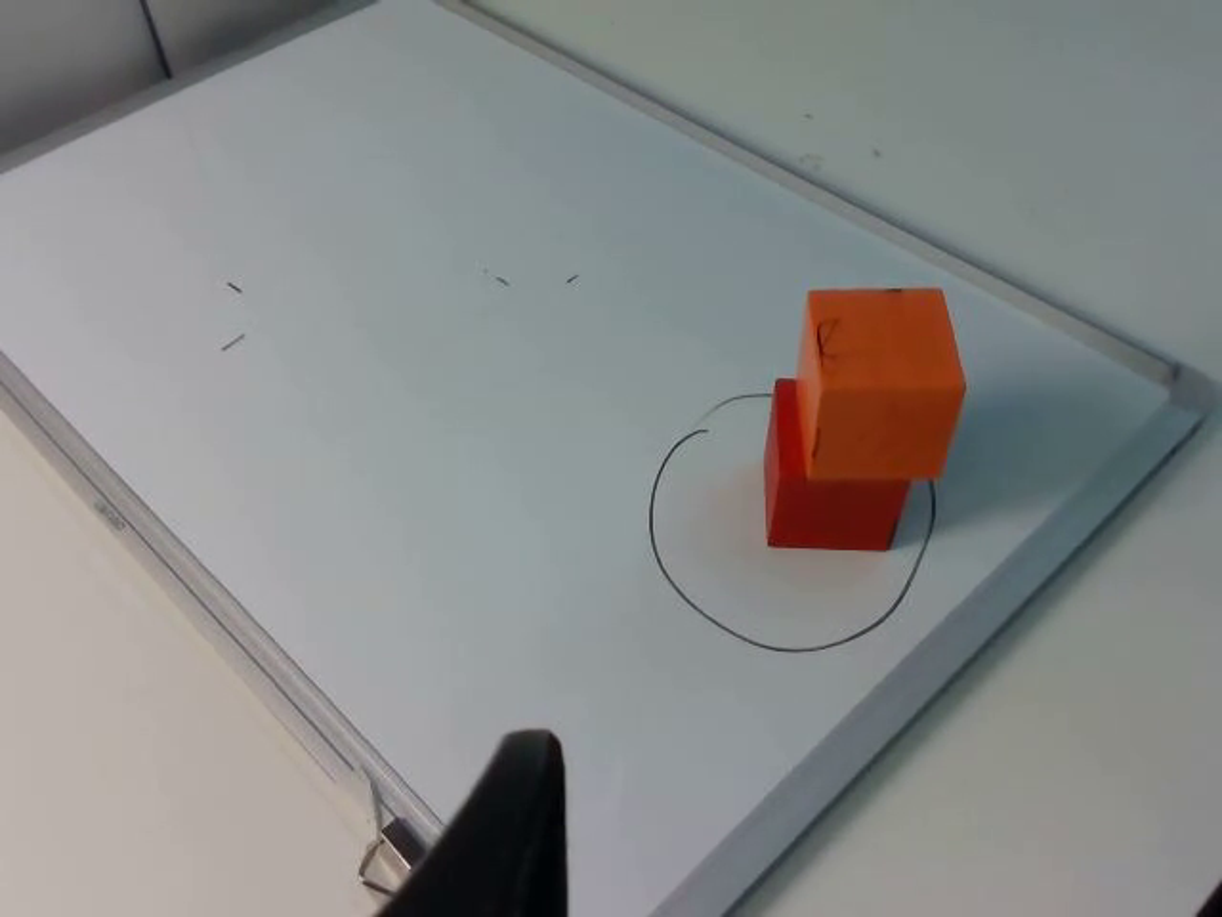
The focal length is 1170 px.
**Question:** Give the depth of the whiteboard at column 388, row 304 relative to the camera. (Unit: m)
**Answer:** 0.591m

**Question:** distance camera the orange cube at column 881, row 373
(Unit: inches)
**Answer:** 15.9in

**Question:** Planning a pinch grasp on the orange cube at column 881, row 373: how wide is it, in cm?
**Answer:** 6.1cm

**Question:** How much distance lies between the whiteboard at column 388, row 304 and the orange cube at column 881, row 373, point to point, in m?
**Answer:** 0.283m

